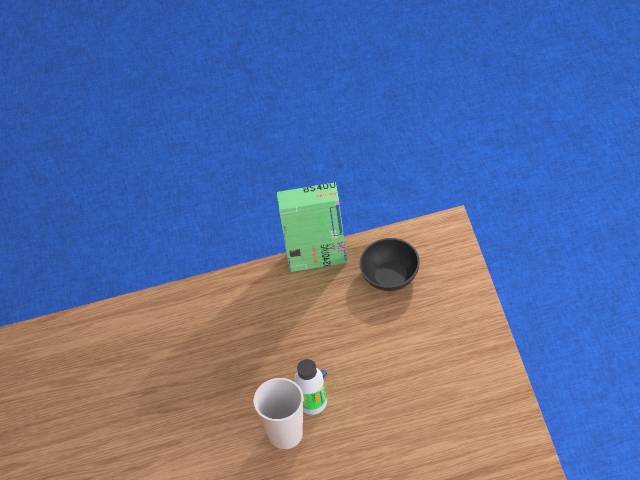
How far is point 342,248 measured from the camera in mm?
3511

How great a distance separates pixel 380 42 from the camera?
4.708 m

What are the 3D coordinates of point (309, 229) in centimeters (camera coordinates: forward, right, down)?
(345.6, -1.7, -1.7)

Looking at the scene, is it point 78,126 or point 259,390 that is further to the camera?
point 78,126

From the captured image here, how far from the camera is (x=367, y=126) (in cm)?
457.7

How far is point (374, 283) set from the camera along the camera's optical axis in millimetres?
3471

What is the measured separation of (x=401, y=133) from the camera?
14.953 feet

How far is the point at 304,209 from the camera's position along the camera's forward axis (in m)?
3.410

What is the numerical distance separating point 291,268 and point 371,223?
90.9 centimetres

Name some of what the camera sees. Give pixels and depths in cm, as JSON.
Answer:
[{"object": "cup", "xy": [281, 411], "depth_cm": 336.3}, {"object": "box", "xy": [312, 227], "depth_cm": 345.3}]

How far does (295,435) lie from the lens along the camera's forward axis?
130.92 inches

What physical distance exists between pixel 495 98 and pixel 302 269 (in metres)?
1.175

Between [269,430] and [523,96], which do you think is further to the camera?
[523,96]

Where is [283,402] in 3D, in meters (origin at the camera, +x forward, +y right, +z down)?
(3.346, -0.057, 0.253)

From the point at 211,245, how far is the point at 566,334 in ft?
2.487

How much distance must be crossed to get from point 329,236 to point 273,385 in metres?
0.298

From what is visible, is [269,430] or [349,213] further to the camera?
[349,213]

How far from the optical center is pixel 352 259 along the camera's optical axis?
355.0 centimetres
